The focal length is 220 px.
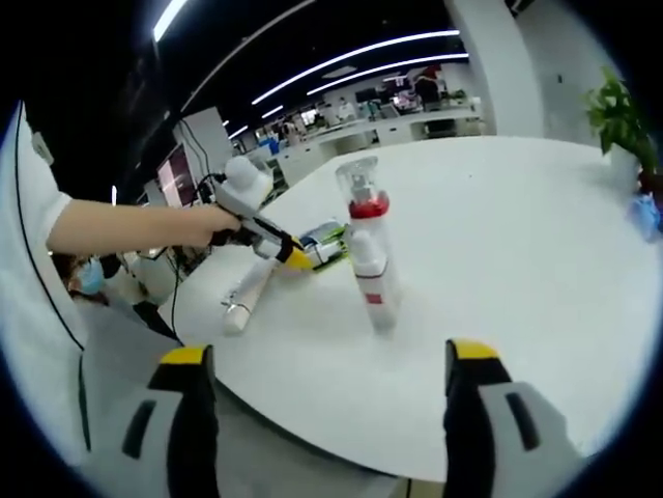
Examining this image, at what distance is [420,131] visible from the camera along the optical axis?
2.246m

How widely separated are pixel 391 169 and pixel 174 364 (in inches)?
29.10

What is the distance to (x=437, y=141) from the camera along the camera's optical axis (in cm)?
84.9

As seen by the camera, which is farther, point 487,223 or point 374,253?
point 487,223

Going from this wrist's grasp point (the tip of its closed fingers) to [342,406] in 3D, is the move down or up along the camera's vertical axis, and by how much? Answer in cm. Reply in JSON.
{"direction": "down", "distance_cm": 9.5}

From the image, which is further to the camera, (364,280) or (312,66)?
(312,66)

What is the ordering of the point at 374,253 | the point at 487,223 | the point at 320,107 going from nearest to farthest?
the point at 374,253, the point at 487,223, the point at 320,107

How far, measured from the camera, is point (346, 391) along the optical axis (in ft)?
0.588

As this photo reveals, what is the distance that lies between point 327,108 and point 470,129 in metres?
3.665

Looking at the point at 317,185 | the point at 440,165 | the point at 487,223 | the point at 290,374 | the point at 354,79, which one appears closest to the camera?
the point at 290,374

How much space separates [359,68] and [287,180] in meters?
3.686

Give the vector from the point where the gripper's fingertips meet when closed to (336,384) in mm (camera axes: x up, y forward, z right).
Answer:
(-83, 62, -5)

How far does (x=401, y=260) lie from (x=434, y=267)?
52 mm

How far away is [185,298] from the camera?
1.483 feet

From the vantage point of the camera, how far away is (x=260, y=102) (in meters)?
4.447

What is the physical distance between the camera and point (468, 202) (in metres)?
0.364

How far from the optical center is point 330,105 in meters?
4.636

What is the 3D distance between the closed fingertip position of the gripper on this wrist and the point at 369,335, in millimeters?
113

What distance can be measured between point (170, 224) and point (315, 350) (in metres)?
0.244

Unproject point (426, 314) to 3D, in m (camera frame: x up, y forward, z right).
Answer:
(-0.075, 0.220, 0.109)

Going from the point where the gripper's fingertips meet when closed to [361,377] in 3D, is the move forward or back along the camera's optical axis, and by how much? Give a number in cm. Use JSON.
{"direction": "forward", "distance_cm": 6.0}

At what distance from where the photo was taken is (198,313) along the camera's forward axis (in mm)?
378

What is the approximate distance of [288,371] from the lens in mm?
218

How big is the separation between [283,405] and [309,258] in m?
0.224

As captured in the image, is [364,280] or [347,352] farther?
[347,352]

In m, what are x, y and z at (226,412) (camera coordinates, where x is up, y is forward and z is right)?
(-0.205, 0.190, -0.129)

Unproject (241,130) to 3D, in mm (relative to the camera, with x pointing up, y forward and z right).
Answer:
(3021, 4659, -2248)
